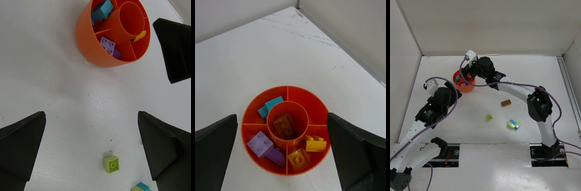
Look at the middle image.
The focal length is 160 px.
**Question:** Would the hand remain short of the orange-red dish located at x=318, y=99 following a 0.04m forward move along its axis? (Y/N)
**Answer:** Y.

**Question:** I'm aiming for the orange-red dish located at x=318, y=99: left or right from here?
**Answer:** I'd say right.

